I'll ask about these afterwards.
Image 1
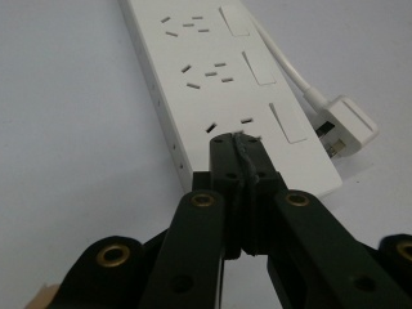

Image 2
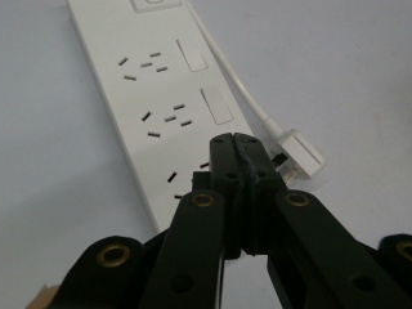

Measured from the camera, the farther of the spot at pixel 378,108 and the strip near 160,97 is the spot at pixel 378,108.
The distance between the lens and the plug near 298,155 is 7 in.
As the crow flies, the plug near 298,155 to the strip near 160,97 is 4 in.
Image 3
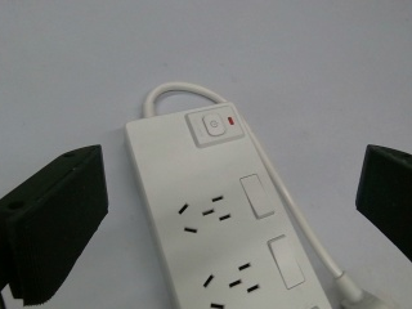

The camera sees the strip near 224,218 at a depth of 7 in.
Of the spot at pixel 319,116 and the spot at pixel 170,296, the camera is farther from the spot at pixel 319,116.
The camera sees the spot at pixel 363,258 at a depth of 8 in.
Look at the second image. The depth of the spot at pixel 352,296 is 2 in.
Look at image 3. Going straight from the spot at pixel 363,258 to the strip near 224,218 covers 5 in.
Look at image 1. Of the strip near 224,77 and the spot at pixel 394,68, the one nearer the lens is the strip near 224,77.
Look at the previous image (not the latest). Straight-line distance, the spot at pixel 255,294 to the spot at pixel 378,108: 8 in.
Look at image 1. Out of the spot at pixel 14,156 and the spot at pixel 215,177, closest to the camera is the spot at pixel 215,177.
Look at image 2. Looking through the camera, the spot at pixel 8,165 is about 7 in away.
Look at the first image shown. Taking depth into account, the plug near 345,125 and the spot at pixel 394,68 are 6 in apart.
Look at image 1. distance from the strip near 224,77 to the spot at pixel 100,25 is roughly 4 in
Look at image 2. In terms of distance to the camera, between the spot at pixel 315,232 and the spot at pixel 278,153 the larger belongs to the spot at pixel 278,153.
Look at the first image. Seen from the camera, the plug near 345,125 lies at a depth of 7 in.
